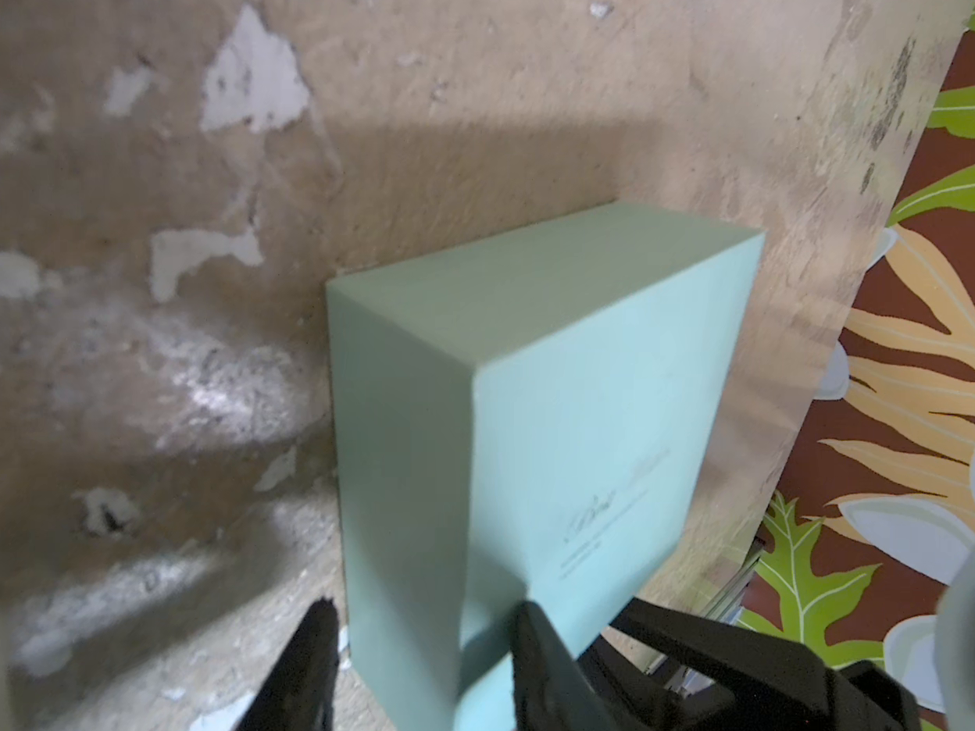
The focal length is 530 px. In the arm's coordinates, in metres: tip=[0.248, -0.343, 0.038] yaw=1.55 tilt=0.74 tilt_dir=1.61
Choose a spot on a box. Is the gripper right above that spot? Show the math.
Box: pixel (537, 405)
Going straight down, the gripper lands at: (429, 635)
Gap right in the picture ≈ 0.011 m
Gap up in the picture ≈ 0.045 m
Picture right, in the arm's axes = (cos(yaw), sin(yaw)) = (cos(1.55), sin(1.55)) = (0.021, 1.000)
Picture up, in the arm's axes = (-sin(yaw), cos(yaw)) = (-1.000, 0.021)
Move = gap right × picture right + gap up × picture up = 0.011 × (0.021, 1.000) + 0.045 × (-1.000, 0.021) = (-0.045, 0.012) m
Target = tip + move = (0.248, -0.343) + (-0.045, 0.012) = (0.203, -0.331) m
Length of the move = √((-0.045)² + 0.012²) = 0.047 m
Lined up (within 0.02 m)? 0.047 ≥ 0.02, so no
